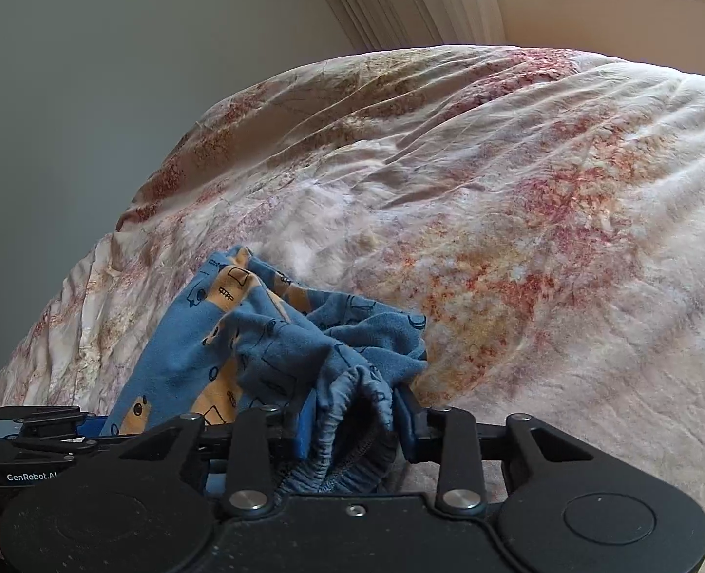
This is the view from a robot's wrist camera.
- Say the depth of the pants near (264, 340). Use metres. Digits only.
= 0.169
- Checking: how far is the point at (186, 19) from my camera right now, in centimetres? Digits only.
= 138.0
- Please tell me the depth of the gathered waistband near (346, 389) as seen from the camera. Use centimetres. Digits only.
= 12.1
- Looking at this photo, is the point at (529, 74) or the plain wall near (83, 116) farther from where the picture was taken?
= plain wall near (83, 116)
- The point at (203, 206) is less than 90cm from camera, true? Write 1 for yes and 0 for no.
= 1
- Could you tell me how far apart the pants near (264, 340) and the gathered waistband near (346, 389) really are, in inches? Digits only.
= 2.5
